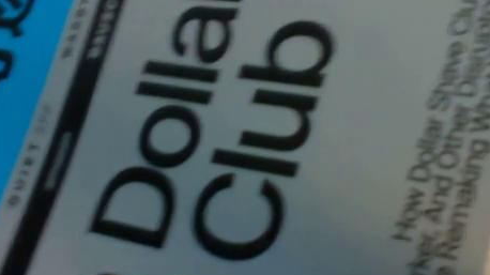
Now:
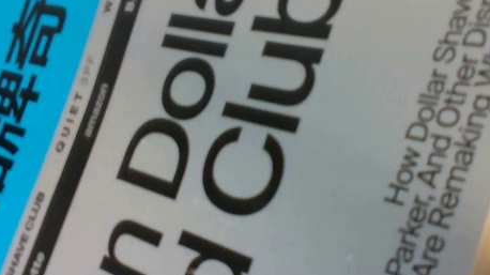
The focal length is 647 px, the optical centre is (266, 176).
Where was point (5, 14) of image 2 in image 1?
out of view
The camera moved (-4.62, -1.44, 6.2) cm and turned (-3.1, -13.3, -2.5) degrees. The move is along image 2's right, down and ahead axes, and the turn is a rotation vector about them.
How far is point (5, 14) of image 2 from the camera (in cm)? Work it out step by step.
Same point in image 1: out of view, so can't triangulate
Depth ≈ 20.8 cm
